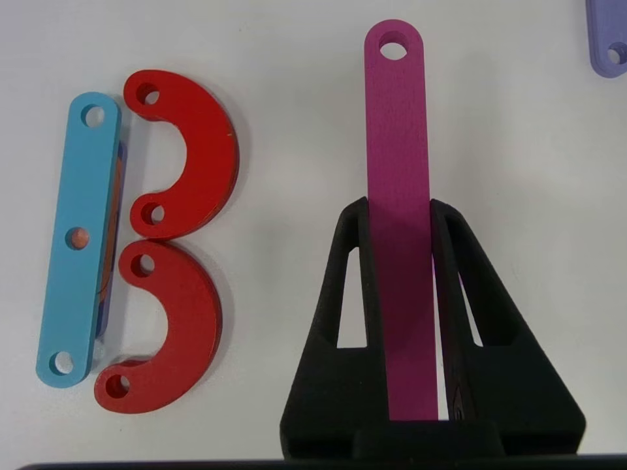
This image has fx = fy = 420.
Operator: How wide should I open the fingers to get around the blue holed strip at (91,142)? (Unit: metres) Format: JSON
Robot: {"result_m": 0.022}
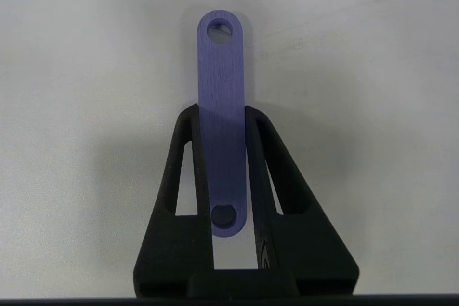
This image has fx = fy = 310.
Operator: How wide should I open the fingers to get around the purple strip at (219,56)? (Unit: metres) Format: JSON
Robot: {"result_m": 0.016}
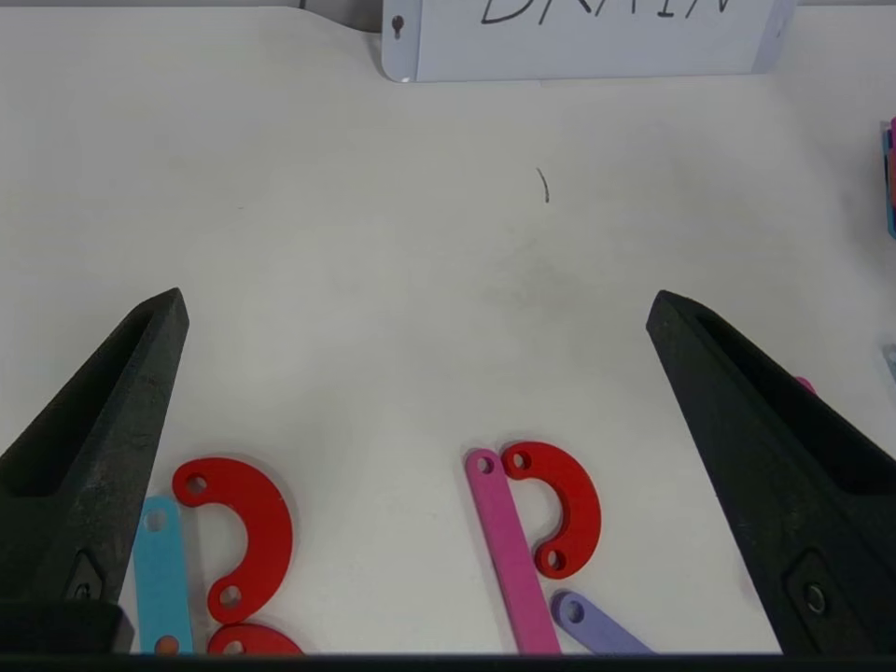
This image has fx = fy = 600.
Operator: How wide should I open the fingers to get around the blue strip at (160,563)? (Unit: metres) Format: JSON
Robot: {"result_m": 0.020}
